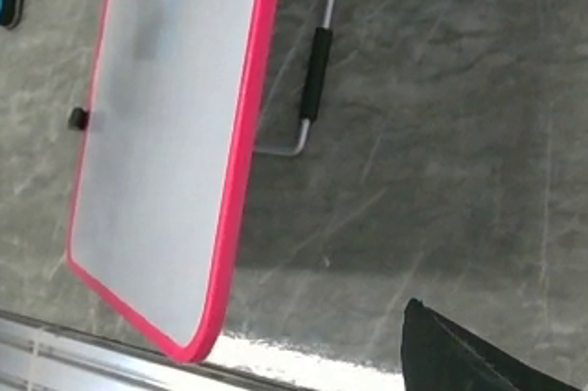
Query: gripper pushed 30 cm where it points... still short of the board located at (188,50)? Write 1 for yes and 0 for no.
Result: 0
